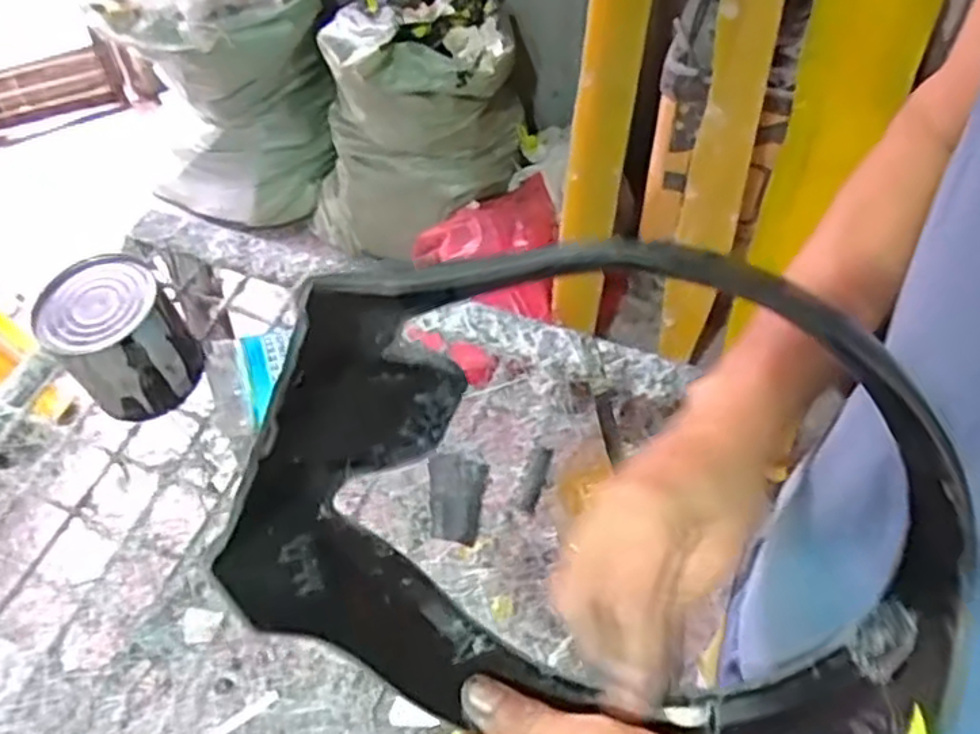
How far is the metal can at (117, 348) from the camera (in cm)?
69.4
